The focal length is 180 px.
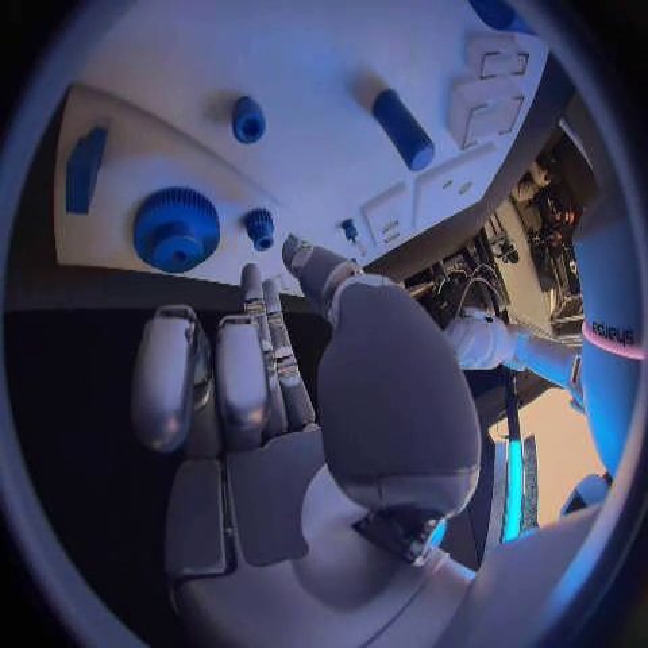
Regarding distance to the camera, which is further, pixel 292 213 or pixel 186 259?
pixel 292 213

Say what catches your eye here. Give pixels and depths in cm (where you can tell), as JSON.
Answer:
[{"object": "small blue gear", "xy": [258, 223], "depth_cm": 12.8}, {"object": "large blue gear", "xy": [176, 227], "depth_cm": 8.6}, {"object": "blue block", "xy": [85, 168]}, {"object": "longer blue cylinder", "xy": [402, 128]}]

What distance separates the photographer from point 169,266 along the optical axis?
0.328ft

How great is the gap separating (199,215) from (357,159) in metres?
0.117

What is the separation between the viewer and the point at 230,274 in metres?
0.185

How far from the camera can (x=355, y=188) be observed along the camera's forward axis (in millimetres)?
146

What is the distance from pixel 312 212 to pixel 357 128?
0.075 meters

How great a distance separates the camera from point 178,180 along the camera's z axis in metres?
0.075

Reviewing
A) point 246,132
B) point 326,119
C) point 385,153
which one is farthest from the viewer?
point 385,153

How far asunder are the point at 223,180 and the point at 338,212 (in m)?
0.113

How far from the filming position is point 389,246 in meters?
0.291

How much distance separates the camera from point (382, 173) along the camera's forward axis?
0.137 meters

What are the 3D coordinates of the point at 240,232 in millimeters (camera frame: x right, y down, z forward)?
(-67, -62, 140)

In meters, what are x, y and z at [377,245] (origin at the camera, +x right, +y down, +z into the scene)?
(0.088, -0.095, 0.258)

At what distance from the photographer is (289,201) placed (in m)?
0.134

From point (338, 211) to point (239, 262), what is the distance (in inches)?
4.30

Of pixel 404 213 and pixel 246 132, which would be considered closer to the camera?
pixel 246 132

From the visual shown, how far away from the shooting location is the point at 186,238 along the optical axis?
9.2 centimetres
